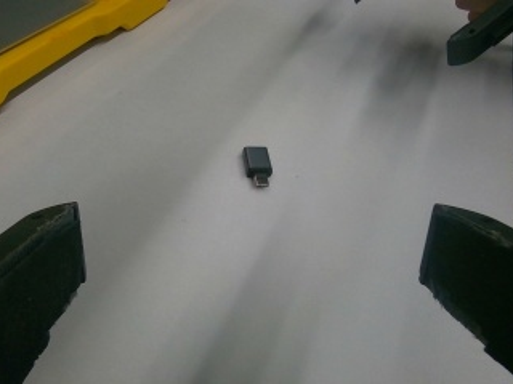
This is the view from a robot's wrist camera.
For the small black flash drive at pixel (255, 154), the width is 0.6 inches.
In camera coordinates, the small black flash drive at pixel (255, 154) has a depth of 8.1 inches.
